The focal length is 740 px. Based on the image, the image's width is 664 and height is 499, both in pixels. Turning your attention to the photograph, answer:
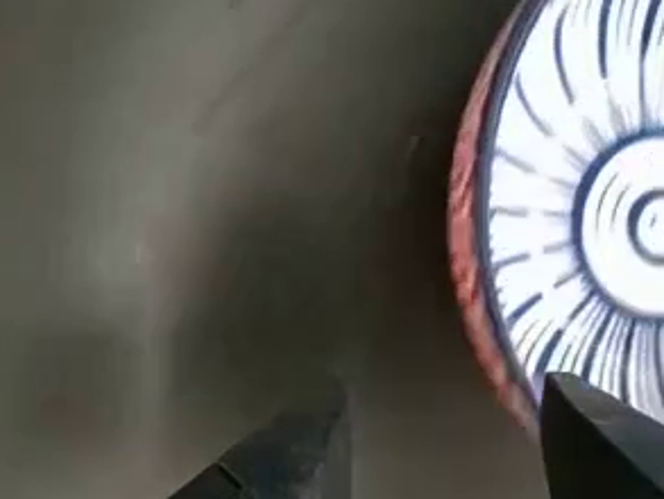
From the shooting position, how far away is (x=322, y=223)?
0.159 meters

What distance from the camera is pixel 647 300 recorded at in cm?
16.0

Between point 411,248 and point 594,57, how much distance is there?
0.179 feet

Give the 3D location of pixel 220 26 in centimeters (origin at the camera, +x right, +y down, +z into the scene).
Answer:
(-2.3, -4.6, 15.8)

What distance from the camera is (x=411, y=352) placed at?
16.1 centimetres

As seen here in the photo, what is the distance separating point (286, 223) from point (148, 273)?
3.0 centimetres

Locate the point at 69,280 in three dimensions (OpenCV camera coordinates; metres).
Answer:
(-0.052, 0.006, 0.152)

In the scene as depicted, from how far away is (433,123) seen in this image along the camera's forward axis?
0.534 ft

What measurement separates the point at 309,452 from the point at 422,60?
10.8cm

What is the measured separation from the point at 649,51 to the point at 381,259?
7.1 centimetres

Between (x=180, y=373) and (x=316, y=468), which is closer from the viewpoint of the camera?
(x=316, y=468)

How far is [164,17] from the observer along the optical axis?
156 millimetres

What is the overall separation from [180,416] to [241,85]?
0.230 ft

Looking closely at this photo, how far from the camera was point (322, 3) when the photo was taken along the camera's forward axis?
0.161 m

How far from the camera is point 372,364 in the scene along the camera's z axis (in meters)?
0.160

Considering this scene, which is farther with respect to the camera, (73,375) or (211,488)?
(73,375)

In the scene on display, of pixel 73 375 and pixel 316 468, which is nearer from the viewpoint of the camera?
pixel 316 468

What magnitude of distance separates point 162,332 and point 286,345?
26 mm

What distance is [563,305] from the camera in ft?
0.511

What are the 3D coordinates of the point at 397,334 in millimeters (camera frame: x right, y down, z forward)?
(15, 19, 160)

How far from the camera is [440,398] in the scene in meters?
0.161
